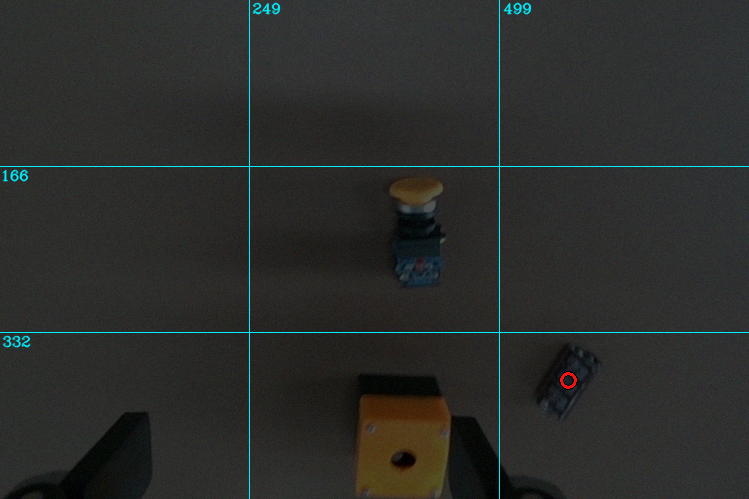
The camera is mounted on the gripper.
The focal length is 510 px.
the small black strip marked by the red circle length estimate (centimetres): 6.4
